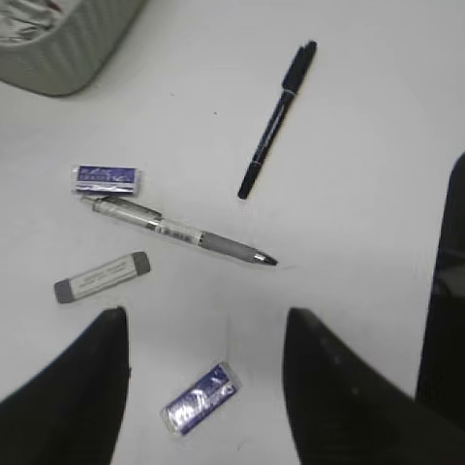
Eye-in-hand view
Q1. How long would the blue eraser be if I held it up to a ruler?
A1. 5.5 cm

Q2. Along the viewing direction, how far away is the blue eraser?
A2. 30.4 cm

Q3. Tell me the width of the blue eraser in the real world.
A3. 2.0 cm

